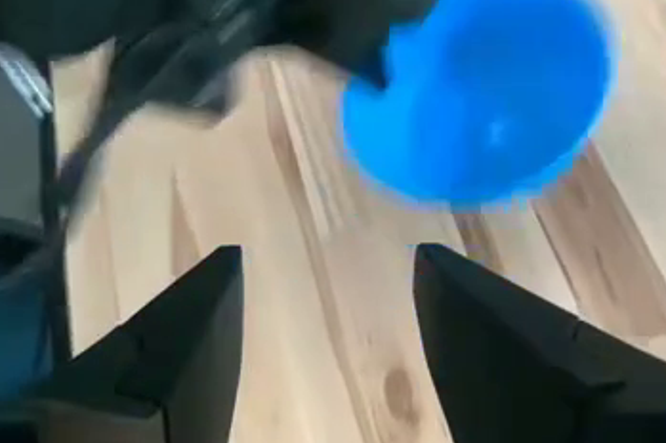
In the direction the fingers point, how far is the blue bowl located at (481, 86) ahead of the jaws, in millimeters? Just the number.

214

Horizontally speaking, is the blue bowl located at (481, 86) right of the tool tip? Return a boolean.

true

